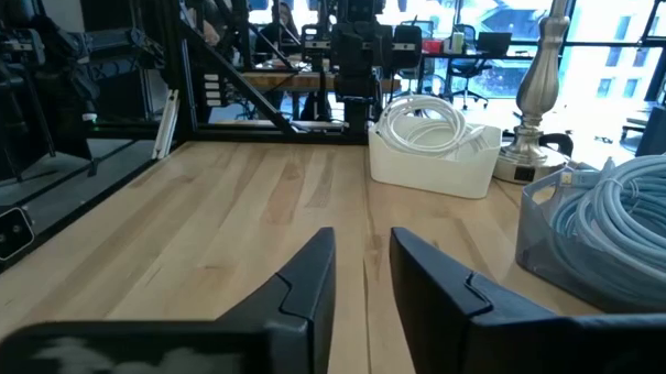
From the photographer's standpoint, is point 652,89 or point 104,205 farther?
point 652,89

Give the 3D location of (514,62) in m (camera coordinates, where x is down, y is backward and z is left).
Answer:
(-1.456, -4.133, -2.119)

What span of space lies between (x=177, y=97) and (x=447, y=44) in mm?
3634

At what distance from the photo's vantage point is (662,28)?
348.3 cm

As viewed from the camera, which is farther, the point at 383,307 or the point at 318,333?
the point at 383,307

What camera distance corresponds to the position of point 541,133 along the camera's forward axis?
0.578 metres

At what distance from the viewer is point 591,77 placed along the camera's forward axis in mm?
4088

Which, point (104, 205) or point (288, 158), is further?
point (288, 158)

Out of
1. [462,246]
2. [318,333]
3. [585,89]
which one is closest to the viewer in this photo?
[318,333]

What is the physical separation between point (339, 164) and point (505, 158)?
0.911 feet

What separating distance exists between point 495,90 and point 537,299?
4493 millimetres

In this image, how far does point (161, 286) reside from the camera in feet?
1.123

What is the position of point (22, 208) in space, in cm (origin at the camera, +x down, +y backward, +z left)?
(2.3, -37.8, 32.8)

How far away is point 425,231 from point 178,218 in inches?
12.22

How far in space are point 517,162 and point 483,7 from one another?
4325 mm

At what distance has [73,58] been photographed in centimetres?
71.0

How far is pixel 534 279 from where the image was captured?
1.165ft

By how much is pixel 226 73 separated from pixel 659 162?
2.190 ft

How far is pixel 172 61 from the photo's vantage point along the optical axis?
68.8cm

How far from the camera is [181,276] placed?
13.95 inches

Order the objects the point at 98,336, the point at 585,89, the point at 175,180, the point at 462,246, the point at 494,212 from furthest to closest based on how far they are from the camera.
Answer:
the point at 585,89
the point at 175,180
the point at 494,212
the point at 462,246
the point at 98,336

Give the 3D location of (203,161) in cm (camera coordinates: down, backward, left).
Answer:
(-4.7, -64.8, 23.4)

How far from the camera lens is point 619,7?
3.860 metres
